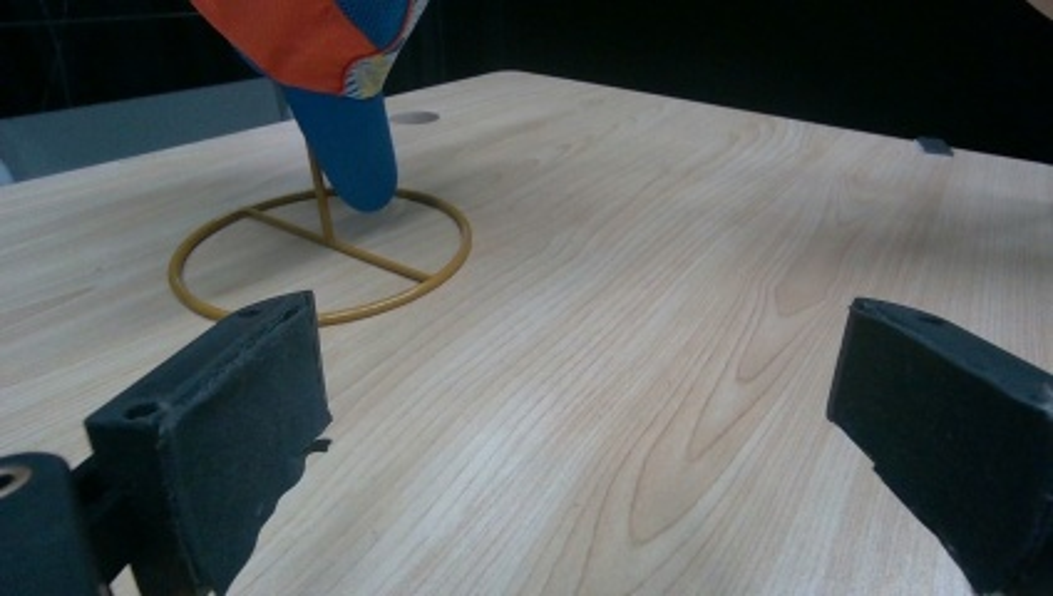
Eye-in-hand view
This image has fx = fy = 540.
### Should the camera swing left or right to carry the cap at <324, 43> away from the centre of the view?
Right.

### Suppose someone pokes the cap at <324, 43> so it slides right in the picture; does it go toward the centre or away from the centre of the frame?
Toward the centre.

